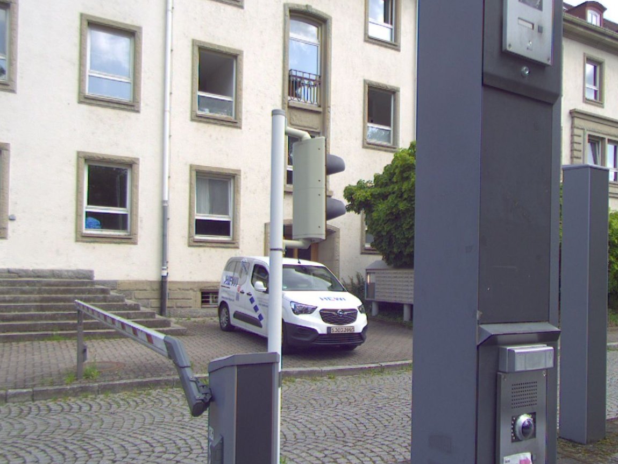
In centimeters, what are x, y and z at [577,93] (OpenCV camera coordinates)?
(57, -28, 114)

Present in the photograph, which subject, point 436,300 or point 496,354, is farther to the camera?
point 436,300

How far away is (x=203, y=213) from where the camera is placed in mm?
15702

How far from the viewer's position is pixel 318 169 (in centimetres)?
313

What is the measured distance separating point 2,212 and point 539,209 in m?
14.3

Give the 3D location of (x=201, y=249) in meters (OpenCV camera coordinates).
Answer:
(-3.11, 0.51, 15.49)

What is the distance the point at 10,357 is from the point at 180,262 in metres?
6.82

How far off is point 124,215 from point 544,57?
47.5 feet

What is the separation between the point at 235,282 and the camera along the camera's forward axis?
39.0ft

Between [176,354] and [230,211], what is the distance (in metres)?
7.32

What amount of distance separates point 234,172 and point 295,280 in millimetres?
13418

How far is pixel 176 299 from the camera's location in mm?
14987

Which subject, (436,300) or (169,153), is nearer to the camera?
(436,300)

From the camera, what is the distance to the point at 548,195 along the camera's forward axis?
4.35ft

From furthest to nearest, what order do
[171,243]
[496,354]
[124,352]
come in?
[171,243], [496,354], [124,352]

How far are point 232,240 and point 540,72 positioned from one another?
14863 millimetres

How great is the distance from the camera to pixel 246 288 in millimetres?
11366

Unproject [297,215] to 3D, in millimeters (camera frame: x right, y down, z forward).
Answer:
(-66, -92, 3118)

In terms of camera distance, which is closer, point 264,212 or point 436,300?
point 264,212

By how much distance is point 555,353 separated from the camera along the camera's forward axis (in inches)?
170

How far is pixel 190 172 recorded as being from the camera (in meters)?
15.4

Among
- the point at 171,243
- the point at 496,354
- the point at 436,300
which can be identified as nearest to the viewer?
the point at 496,354

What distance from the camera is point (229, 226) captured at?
16042mm
